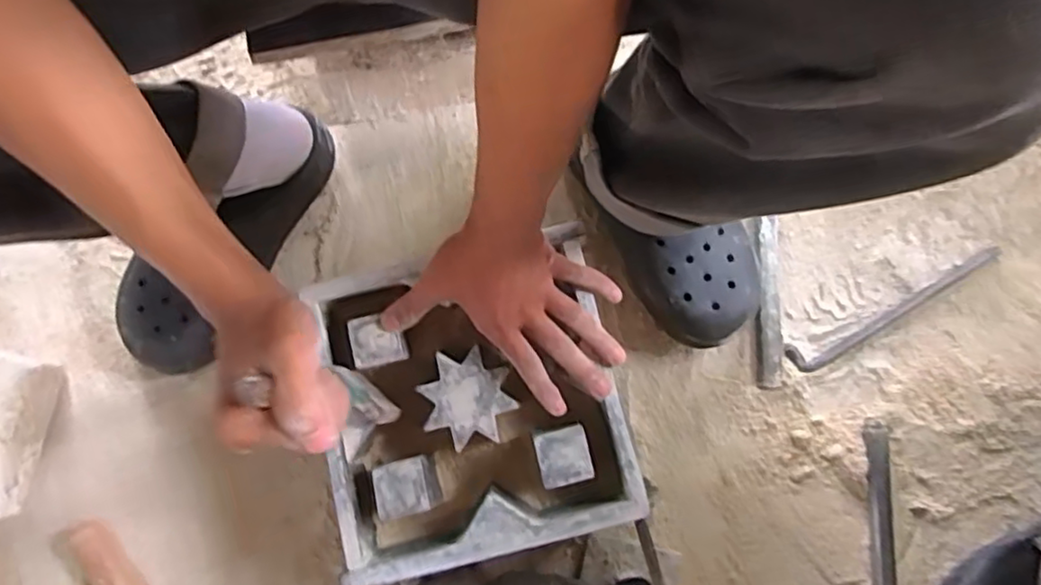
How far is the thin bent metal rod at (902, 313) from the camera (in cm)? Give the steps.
Edge pixels: (786, 359), (998, 257)
Real size ~ 22.8 cm
Apparent size = sqrt((998 - 786)**2 + (359 - 257)**2) = 235 px
Focal length ~ 660 px
Depth = focal length * real size / apparent size = 660 * 22.8 / 235 = 64.0 cm
